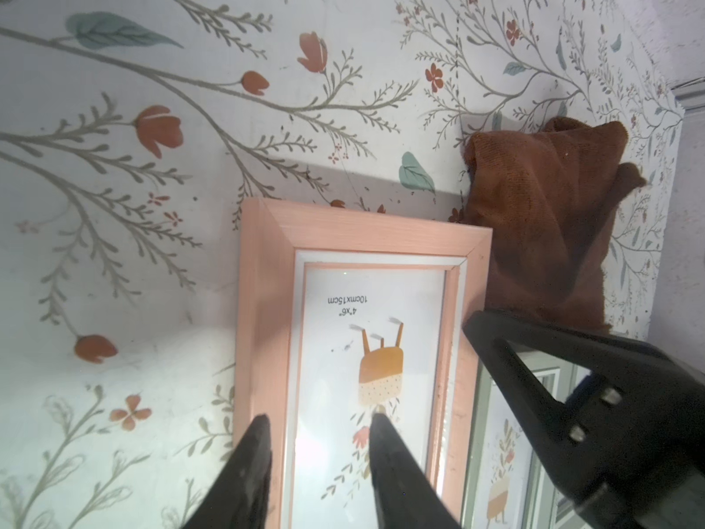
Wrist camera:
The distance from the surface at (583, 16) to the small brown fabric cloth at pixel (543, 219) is 221 millimetres.
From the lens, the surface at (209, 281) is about 115 millimetres away.
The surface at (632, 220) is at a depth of 417 millimetres.
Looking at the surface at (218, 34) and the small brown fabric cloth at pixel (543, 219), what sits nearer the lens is the surface at (218, 34).
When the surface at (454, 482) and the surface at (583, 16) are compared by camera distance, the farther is the surface at (583, 16).
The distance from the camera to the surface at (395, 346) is 161 millimetres.
